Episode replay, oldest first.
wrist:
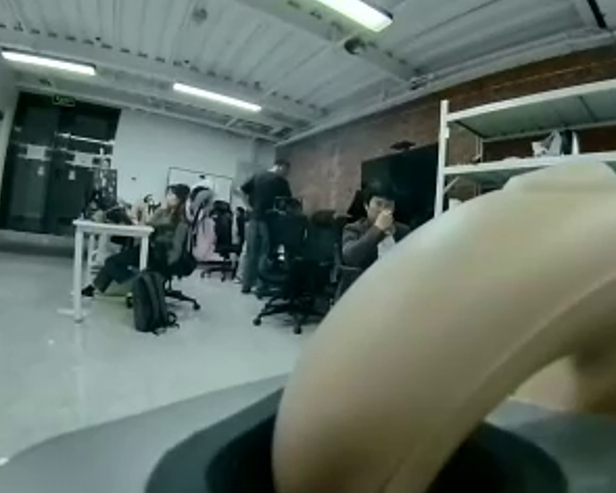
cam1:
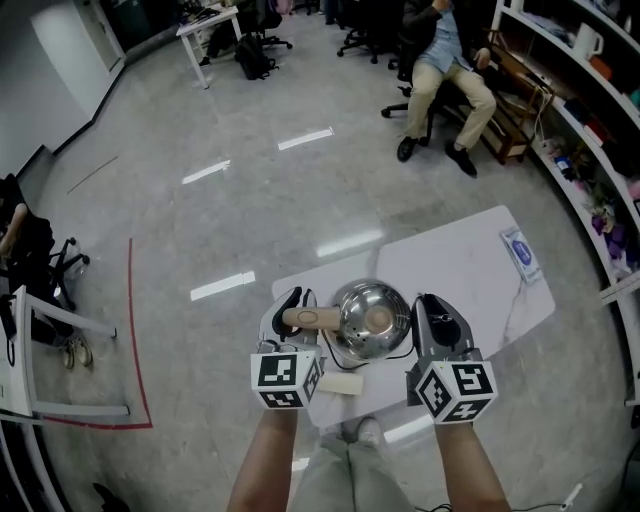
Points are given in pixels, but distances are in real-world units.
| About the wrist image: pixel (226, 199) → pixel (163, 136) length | 1.38 m |
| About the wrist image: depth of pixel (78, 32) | 2.83 m |
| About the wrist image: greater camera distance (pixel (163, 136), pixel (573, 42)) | pixel (163, 136) |
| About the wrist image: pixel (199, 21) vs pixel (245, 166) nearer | pixel (199, 21) |
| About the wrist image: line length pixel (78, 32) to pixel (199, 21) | 1.66 m |
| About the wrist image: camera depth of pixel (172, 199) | 2.69 m |
